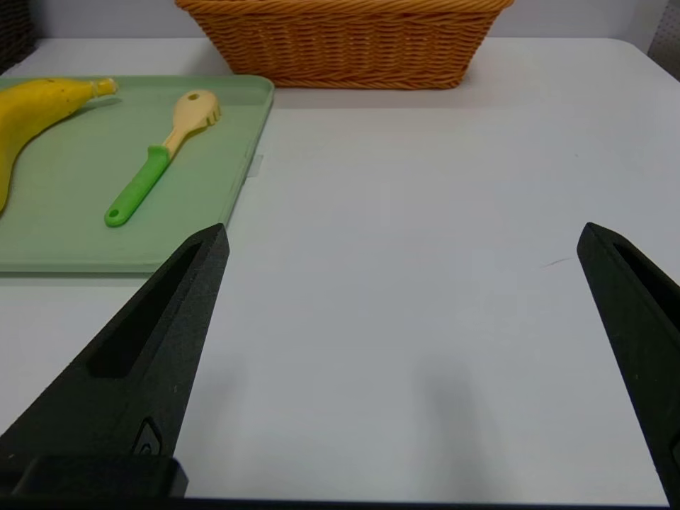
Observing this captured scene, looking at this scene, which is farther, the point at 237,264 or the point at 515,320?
the point at 237,264

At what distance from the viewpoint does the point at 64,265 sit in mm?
270

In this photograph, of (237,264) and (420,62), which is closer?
(237,264)

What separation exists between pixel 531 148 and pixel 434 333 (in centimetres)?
20.8

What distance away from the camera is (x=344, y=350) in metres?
0.224

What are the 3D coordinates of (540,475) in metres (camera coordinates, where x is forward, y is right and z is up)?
(0.176, 0.079, -0.087)

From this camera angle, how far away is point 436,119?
1.313ft

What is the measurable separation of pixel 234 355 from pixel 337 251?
88 millimetres

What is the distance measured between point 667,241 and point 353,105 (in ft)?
0.905

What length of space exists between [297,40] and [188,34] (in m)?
0.256

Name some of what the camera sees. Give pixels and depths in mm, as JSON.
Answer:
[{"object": "orange basket", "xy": [345, 42], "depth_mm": 409}, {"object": "tray", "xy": [67, 244], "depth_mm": 290}]

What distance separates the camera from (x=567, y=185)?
320 mm

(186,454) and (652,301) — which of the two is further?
(186,454)

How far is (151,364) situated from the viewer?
77mm

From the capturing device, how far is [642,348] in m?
0.086

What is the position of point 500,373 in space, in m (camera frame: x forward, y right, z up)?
(0.211, 0.075, -0.056)

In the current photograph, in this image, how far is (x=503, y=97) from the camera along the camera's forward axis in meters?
0.427

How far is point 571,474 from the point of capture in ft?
0.576
